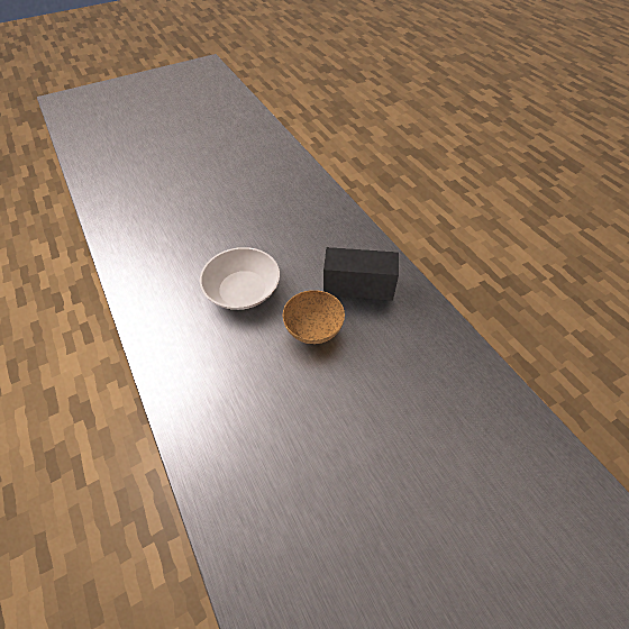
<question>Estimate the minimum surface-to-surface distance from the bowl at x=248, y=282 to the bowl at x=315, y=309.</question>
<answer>3.8 cm</answer>
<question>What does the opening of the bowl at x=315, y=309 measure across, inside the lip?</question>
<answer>9.9 cm</answer>
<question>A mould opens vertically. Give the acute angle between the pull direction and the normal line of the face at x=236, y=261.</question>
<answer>50 deg</answer>
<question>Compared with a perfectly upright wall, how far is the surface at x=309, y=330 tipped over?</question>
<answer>90 deg</answer>
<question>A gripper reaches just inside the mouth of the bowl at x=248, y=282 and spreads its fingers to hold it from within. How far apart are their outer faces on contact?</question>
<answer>13.6 cm</answer>
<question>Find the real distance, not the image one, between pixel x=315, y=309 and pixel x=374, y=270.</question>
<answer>12.4 cm</answer>
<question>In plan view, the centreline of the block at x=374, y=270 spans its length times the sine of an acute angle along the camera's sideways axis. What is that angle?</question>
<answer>83 deg</answer>
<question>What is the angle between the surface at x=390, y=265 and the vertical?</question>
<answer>90 deg</answer>
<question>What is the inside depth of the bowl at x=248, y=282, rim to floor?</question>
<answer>3.4 cm</answer>
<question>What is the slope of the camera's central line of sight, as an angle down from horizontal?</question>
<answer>54 deg</answer>
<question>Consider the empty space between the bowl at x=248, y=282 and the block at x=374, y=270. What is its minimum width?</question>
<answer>7.9 cm</answer>
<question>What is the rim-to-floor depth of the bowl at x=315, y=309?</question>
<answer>3.6 cm</answer>
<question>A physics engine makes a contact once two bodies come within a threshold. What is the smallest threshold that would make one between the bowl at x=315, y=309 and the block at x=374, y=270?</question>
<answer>2.6 cm</answer>
